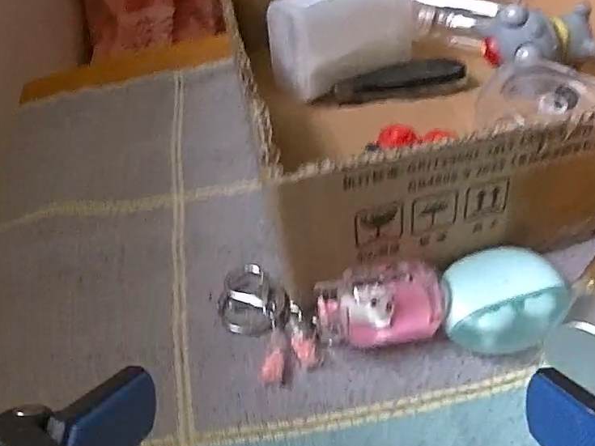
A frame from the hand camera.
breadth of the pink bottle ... 3.3 centimeters
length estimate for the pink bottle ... 5.3 centimeters
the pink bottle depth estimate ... 24.5 centimeters
